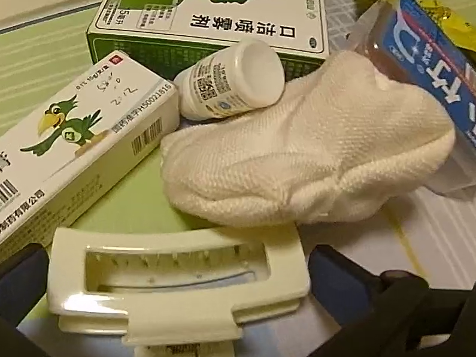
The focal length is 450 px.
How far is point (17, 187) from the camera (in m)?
0.160
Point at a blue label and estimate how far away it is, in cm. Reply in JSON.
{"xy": [434, 64], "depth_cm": 16.3}
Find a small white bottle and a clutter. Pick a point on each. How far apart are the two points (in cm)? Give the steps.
Small white bottle: at (242, 78), depth ≈ 16.6 cm
Clutter: at (32, 181), depth ≈ 16.2 cm
Difference across the image ≈ 8.8 cm
Depth difference = 16.6 - 16.2 = 0.4 cm
Straight-line distance = sqrt(difference across the image^2 + depth difference^2) = sqrt(8.8^2 + 0.4^2) = 8.8 cm
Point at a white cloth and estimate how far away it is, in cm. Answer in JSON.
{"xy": [348, 138], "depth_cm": 13.0}
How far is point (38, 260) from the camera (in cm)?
13.0
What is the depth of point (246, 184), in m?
0.129
